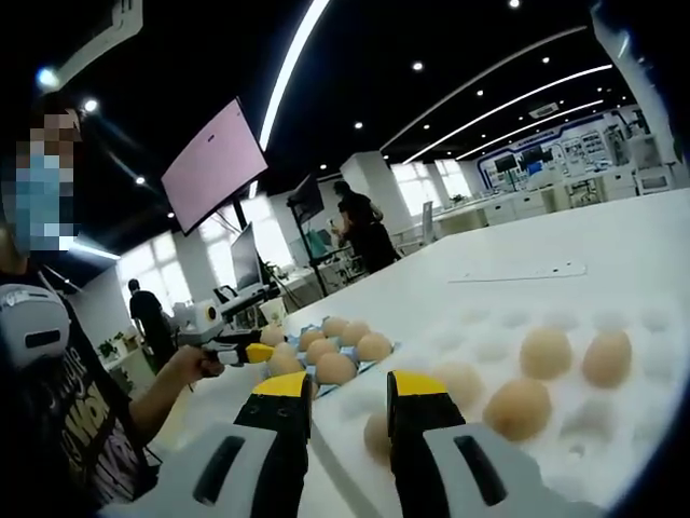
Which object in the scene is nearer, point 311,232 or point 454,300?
point 454,300

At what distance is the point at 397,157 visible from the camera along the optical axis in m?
5.242

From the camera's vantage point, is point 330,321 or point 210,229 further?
point 210,229

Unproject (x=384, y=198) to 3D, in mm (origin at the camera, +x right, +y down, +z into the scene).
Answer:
(703, -1382, 4370)

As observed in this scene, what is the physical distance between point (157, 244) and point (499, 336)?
18.330 feet

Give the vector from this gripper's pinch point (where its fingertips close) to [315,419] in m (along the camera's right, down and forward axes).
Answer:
(-0.040, 0.072, 0.030)

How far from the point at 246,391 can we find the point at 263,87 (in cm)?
278.5

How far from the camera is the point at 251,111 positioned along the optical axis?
212.2 centimetres

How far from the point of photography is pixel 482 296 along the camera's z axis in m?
0.323

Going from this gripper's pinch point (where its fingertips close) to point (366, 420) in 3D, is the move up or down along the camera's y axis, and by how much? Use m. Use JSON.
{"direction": "down", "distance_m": 0.057}

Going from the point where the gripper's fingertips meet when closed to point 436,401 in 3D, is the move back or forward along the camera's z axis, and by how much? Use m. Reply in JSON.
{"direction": "back", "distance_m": 0.053}

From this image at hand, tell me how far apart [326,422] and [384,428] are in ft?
0.213

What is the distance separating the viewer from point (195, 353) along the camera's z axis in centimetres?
30.0

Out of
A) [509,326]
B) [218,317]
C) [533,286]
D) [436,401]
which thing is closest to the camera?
[436,401]

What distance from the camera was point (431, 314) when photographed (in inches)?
13.68

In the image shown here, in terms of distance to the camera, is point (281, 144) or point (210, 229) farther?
point (210, 229)

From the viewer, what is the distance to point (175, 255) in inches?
150.81

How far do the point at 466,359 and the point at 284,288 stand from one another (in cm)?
211.4

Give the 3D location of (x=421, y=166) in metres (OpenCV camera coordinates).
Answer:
(1.966, -2.750, 5.583)

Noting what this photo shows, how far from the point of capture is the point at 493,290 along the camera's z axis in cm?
32.1

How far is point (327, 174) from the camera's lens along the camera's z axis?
4.964 metres

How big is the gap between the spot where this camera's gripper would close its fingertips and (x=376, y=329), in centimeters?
26.2

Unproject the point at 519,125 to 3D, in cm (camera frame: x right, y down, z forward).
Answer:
(473.6, -394.4, 404.9)

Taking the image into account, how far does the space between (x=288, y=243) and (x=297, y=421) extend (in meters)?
4.858

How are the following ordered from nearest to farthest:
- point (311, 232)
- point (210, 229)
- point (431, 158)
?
point (311, 232) → point (210, 229) → point (431, 158)

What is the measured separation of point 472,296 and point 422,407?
324 millimetres

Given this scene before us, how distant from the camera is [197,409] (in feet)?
0.871
